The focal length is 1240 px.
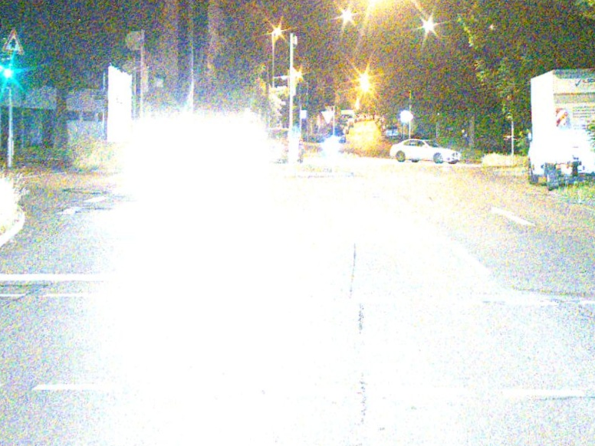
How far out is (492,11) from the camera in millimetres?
42551

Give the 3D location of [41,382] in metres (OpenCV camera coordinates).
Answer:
(-1.53, 0.90, 7.67)

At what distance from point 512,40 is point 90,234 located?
28.8 meters

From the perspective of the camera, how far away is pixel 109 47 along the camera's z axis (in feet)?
163

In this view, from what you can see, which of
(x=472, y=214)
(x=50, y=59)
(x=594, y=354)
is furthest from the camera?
(x=50, y=59)

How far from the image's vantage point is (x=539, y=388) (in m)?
7.47

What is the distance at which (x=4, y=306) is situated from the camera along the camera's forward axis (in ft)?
36.2

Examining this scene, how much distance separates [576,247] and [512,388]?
961 centimetres

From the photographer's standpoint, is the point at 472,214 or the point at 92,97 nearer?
the point at 472,214

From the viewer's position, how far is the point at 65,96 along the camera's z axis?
168 ft

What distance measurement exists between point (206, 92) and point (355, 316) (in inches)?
2423

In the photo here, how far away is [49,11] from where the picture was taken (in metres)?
48.2

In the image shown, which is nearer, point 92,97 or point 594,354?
point 594,354

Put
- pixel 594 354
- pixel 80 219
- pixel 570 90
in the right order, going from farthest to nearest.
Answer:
1. pixel 570 90
2. pixel 80 219
3. pixel 594 354

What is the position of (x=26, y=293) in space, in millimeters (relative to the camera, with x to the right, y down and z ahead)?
(-2504, 614, 11831)

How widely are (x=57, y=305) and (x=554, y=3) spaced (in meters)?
33.5

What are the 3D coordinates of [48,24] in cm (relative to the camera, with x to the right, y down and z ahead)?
(-968, -739, 4876)

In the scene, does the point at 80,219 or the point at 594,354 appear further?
the point at 80,219

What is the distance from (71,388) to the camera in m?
7.61

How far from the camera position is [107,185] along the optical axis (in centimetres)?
3085

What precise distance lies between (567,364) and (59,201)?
1747cm

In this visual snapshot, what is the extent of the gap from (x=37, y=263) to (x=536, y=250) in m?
6.47

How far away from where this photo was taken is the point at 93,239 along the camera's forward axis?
56.7 feet
